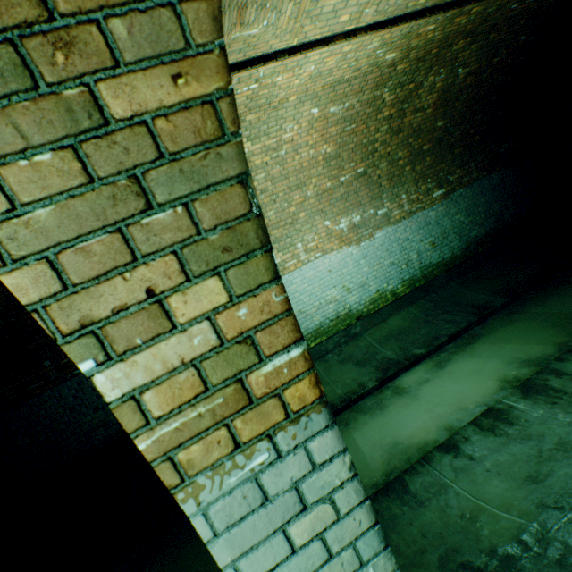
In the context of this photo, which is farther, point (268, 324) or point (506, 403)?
point (506, 403)

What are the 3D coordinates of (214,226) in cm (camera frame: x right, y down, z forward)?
(-18, -15, 71)

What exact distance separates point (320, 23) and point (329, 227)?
11.5 ft

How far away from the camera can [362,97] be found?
5.02 meters

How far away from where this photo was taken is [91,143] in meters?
0.61

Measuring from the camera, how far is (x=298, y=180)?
18.4 ft

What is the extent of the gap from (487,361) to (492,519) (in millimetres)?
2730

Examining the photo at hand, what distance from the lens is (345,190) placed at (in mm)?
6129

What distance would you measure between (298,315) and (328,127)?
3.63m

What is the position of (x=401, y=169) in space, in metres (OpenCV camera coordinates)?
(2.63, -2.65, 6.50)

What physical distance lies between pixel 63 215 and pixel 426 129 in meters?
7.54

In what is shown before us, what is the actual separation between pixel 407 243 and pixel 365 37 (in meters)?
4.25

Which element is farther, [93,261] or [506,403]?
[506,403]

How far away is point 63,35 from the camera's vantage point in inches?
21.8

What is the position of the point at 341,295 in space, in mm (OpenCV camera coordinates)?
(1234, 207, 6316)

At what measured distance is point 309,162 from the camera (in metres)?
5.48

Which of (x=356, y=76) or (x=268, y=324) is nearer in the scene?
(x=268, y=324)

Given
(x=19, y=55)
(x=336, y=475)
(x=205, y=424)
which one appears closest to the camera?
(x=19, y=55)

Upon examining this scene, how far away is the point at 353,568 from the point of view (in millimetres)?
884

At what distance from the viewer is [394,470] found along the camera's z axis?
3297 millimetres

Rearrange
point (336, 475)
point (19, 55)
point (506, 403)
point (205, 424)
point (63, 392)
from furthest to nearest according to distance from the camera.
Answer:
point (63, 392)
point (506, 403)
point (336, 475)
point (205, 424)
point (19, 55)

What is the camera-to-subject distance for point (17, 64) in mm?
542

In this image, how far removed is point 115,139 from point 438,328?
6.20 meters
